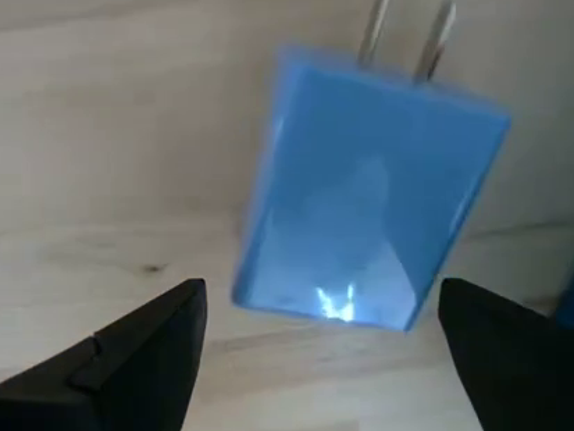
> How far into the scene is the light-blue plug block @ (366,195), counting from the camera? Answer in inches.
3.5
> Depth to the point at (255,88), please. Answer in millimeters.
104
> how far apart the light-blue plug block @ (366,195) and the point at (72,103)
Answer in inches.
2.7
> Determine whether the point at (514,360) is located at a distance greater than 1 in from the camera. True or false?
True
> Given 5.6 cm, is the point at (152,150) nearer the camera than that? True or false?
False
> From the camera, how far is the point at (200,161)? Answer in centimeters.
11.2
